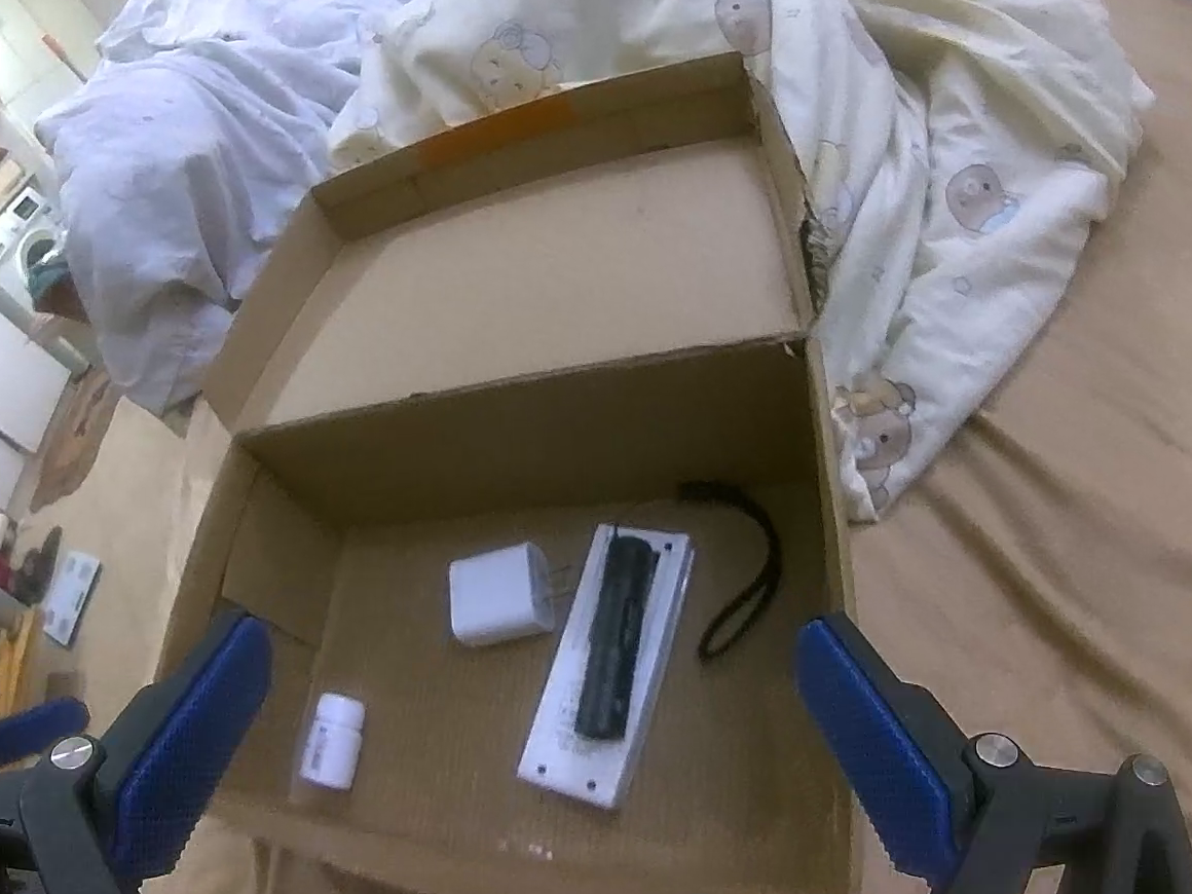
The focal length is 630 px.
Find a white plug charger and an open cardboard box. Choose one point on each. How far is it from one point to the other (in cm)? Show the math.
White plug charger: pixel (498, 595), depth ≈ 28.3 cm
Open cardboard box: pixel (837, 549), depth ≈ 16.3 cm
Difference across the image ≈ 11.1 cm
Depth difference = 28.3 - 16.3 = 12.0 cm
Total distance = √(difference across the image² + depth difference²) = √(11.1² + 12.0²) = 16.3 cm
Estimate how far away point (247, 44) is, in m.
0.62
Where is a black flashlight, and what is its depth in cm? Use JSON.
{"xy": [622, 641], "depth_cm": 23.8}
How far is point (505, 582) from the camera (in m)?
0.28
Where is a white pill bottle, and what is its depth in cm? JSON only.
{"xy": [331, 739], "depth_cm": 27.7}
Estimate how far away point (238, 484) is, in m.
0.30
